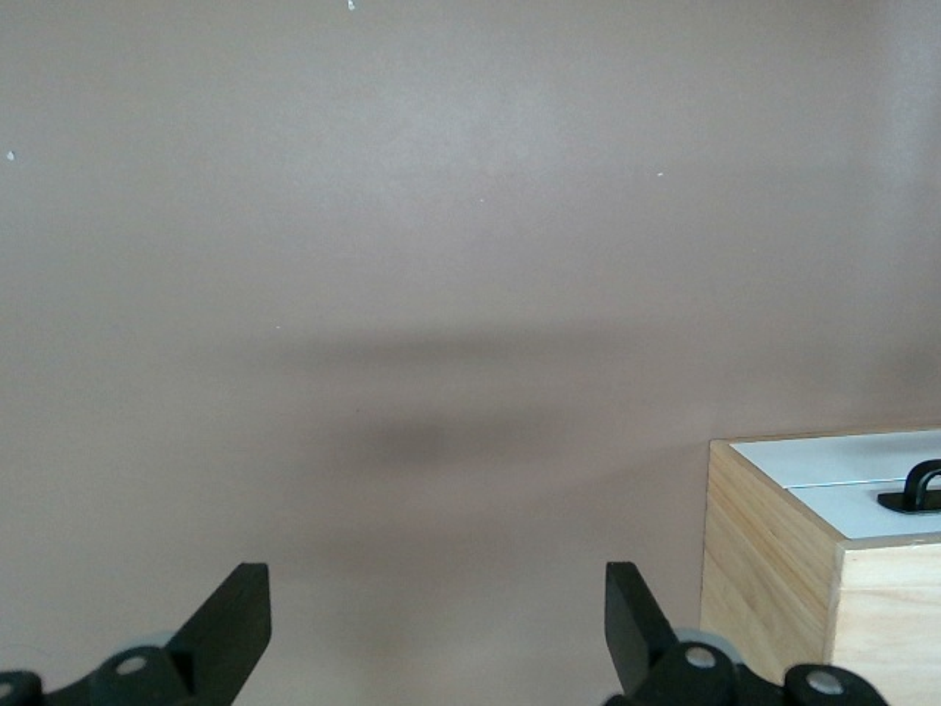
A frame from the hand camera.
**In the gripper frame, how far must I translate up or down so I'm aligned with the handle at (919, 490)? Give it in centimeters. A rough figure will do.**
down 6

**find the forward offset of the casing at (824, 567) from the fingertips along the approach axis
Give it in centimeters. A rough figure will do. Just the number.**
23

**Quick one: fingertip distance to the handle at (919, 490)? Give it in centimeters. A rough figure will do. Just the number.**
44

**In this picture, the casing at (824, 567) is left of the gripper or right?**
right

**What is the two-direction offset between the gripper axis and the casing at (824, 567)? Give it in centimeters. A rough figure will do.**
right 26, down 11

